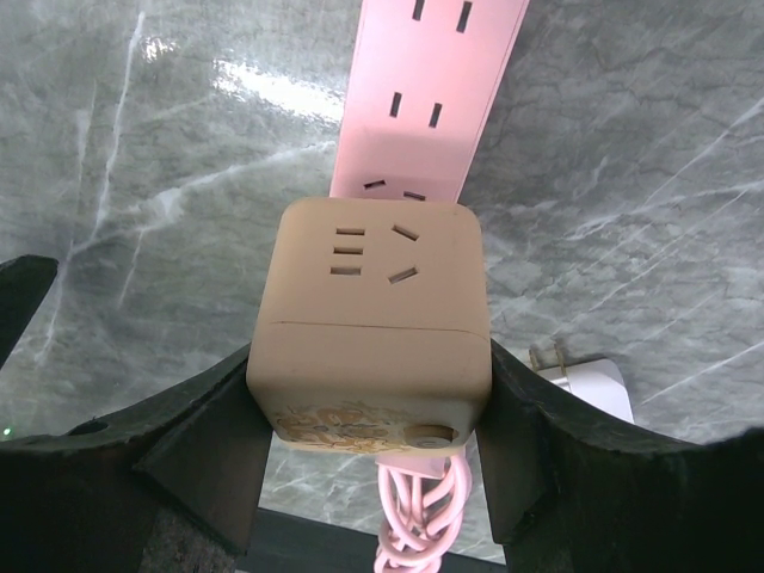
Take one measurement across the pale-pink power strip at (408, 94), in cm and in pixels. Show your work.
Physical size ~ 4.3 cm
Edge pixels: (349, 84), (490, 108)
Size in the image = sqrt((490 - 349)**2 + (108 - 84)**2) = 143 px
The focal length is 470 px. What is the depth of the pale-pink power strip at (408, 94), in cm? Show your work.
Depth = focal length * physical size / size in the image = 470 * 4.3 / 143 = 14.1 cm
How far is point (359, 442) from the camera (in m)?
0.13
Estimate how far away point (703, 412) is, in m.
0.25
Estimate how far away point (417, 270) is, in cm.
11.8
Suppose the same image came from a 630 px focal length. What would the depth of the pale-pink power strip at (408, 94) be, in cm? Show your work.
Depth = focal length * physical size / size in the image = 630 * 4.3 / 143 = 18.9 cm
